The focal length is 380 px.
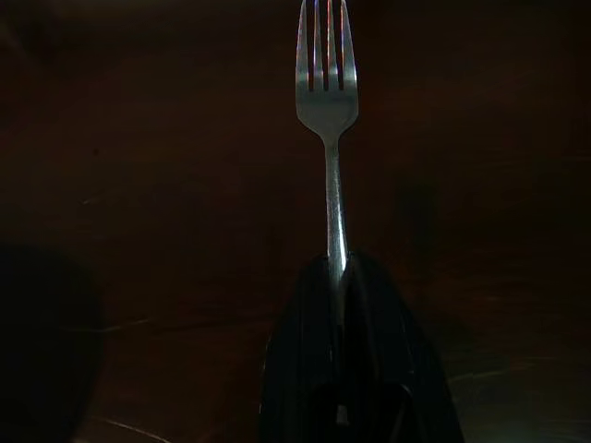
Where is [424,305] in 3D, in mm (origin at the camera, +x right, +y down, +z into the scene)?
(49, 34, 143)

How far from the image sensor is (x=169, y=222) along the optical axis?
18.5 centimetres

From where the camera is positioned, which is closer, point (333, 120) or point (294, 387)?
point (294, 387)

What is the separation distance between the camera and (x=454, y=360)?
0.427 feet

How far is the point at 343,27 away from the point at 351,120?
4.1cm

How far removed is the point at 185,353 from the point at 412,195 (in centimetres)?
11.9

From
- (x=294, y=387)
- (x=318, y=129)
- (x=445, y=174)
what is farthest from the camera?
(x=445, y=174)

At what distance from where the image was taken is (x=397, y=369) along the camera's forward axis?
67mm

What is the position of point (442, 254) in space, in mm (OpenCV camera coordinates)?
(60, 16, 154)

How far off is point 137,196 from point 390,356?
17.0cm

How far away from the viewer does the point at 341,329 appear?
0.09 m

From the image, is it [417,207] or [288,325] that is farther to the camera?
[417,207]

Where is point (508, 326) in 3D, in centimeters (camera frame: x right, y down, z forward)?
(7.7, 4.0, 13.4)

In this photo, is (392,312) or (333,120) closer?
(392,312)

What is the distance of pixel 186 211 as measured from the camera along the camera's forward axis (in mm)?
187

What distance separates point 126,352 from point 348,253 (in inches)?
4.18

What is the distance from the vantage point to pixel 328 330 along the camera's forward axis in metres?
0.07

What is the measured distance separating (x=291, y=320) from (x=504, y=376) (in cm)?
9.1

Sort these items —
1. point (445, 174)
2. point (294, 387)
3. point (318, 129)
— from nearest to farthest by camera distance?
point (294, 387) → point (318, 129) → point (445, 174)

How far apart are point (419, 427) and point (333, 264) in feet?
0.15

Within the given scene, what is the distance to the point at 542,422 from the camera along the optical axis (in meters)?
0.12

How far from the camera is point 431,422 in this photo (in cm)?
6.1

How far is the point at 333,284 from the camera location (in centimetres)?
9.8
